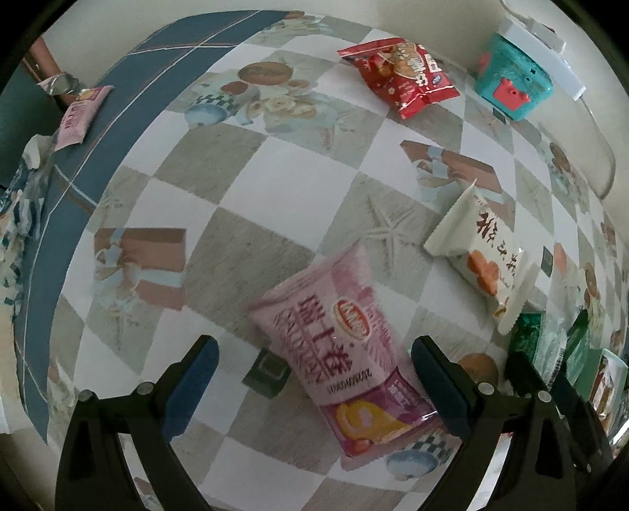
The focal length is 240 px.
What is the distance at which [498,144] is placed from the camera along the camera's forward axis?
162 millimetres

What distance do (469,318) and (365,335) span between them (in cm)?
9.0

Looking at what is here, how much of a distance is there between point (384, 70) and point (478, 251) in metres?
0.16

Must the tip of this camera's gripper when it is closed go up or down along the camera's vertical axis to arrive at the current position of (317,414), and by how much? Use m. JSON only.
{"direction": "down", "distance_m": 0.046}

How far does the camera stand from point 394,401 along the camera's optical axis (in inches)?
3.32

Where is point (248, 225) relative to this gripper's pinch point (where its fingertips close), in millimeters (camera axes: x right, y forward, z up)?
(-37, 5, 61)

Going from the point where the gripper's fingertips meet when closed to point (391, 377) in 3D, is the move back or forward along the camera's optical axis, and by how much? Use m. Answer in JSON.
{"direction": "back", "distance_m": 0.042}

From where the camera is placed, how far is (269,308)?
113 millimetres

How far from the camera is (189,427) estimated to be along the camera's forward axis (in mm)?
112

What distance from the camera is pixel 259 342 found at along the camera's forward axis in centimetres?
12.4

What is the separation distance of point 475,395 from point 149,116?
0.971 feet

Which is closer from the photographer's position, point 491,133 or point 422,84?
point 422,84

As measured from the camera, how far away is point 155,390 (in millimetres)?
63

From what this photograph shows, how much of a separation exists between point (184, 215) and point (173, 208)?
12 mm

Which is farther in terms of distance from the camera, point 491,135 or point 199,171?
point 491,135

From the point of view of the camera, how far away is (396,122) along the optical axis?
0.510 ft

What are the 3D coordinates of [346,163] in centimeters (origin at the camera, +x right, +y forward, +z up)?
(2.1, 14.6, 6.9)

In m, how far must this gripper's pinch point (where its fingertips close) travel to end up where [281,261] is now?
0.04

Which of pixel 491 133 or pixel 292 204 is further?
pixel 491 133

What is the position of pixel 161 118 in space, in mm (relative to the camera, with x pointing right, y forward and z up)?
(-135, 151, 135)

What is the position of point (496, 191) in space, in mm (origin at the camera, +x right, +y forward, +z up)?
(151, 149, 65)

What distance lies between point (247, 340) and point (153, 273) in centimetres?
7.4

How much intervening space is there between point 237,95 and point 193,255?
139mm

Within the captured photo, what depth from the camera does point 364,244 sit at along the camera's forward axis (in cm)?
13.6

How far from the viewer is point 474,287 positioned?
125mm
